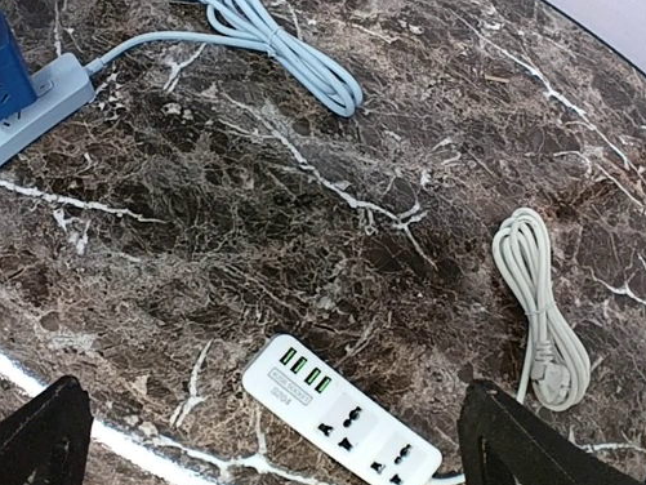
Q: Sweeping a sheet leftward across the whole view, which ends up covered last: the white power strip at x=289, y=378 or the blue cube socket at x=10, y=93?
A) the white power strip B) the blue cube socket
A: B
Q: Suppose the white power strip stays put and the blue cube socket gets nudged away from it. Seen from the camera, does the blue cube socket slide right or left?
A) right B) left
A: B
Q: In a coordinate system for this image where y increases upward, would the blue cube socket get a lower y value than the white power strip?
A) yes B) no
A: B
